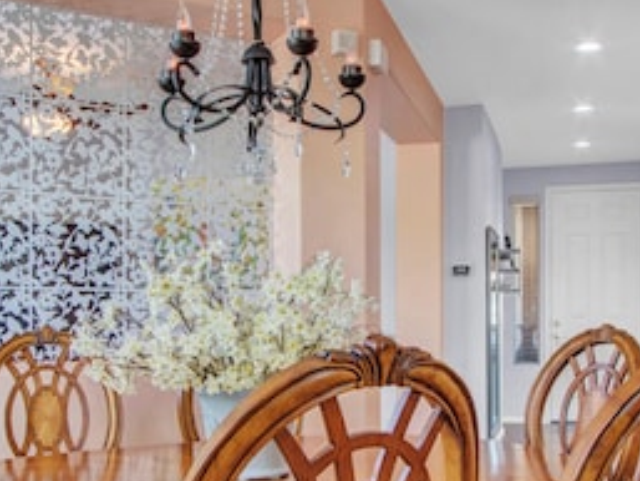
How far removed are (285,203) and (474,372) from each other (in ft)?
9.64

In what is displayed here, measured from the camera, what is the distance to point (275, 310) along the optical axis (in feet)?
6.15

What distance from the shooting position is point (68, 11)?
12.1 feet

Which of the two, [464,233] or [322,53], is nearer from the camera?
[322,53]

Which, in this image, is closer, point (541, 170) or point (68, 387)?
point (68, 387)

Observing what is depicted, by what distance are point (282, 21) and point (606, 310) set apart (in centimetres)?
606

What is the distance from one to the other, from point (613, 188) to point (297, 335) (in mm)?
7850

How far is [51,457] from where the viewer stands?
2.32 metres

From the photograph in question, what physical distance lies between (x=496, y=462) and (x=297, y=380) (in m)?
1.21

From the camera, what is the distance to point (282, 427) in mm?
1013

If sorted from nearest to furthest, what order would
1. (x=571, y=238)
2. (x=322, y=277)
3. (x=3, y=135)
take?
(x=322, y=277) → (x=3, y=135) → (x=571, y=238)

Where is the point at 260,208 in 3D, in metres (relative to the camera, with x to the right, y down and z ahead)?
(-0.26, -0.14, 4.01)

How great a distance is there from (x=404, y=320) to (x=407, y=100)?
5.74ft

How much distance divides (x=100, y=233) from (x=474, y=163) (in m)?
3.67

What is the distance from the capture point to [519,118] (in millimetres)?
7108

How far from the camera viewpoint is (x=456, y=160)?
6666 mm

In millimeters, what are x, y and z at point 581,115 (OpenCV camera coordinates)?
(2009, -947, 7013)

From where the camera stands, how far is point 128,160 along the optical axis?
3749 mm

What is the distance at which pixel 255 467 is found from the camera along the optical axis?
1931 millimetres

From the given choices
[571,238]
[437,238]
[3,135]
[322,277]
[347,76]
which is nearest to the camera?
[322,277]

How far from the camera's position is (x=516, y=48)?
207 inches

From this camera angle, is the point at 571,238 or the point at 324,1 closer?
the point at 324,1

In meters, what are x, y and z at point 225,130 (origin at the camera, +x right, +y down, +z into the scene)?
(-0.41, -0.47, 4.01)
